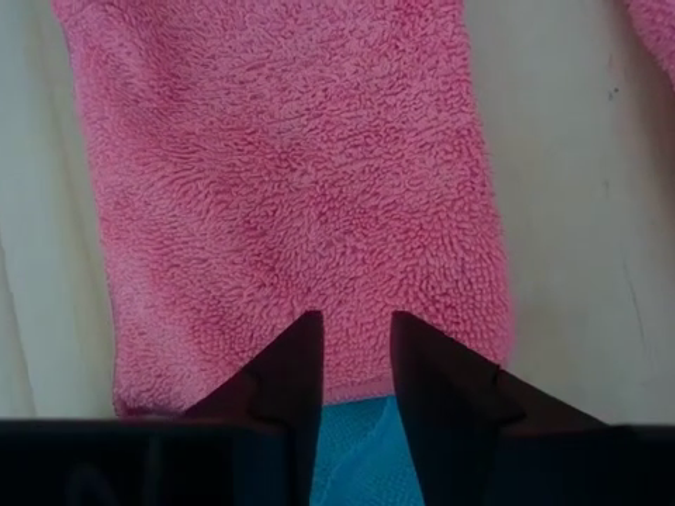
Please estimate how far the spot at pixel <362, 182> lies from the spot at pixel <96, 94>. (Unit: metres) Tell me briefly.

That's roughly 0.092 m.

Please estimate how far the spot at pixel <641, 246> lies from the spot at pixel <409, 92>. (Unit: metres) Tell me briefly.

That's roughly 0.078 m.

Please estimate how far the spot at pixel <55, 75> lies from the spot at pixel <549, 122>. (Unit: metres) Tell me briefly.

That's roughly 0.172 m.

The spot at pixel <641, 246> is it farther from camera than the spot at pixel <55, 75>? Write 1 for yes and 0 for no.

0

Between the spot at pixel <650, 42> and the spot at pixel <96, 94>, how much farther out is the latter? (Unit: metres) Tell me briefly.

About 0.026 m.

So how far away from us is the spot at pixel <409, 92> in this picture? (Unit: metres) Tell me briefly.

It's about 0.135 m away.

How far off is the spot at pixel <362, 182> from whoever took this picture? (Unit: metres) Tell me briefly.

Depth: 0.136 m.

